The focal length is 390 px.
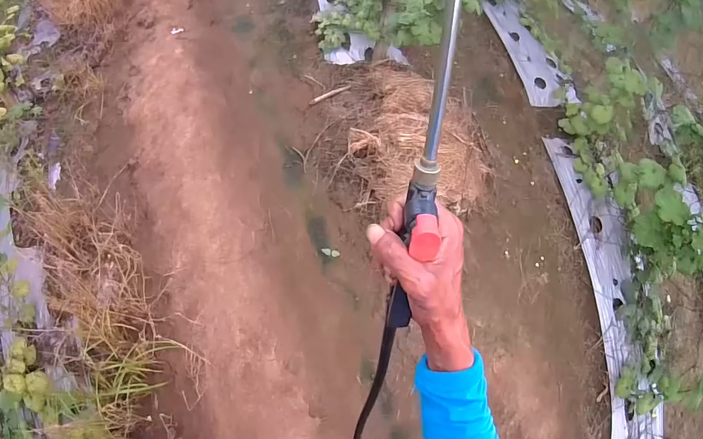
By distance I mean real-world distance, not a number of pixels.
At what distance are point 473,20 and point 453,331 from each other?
3.06 metres

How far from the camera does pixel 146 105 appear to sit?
1.79 meters

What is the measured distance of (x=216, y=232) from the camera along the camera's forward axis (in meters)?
1.50

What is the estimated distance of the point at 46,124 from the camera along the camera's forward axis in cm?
179.4

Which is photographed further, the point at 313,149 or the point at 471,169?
the point at 313,149

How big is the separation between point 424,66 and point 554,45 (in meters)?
1.23

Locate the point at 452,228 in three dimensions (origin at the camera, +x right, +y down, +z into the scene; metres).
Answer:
(0.084, 0.006, 0.318)

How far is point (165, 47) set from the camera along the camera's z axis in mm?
1989

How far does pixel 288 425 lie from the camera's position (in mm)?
1220

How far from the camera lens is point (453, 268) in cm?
31.5

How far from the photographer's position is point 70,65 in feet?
6.21

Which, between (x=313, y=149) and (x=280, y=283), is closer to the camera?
(x=280, y=283)

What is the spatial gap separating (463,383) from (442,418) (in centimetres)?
4.6

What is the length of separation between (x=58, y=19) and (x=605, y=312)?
425.8 cm

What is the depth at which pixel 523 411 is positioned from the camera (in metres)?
1.46

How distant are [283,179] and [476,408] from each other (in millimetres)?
1637

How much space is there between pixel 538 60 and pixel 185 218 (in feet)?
8.50

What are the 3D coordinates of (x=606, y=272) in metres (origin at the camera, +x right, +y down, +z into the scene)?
(1.441, 0.239, 1.843)

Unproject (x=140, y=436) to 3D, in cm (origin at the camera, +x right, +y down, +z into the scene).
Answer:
(-81.7, 83.6, 119.4)

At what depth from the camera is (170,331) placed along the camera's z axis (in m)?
1.34
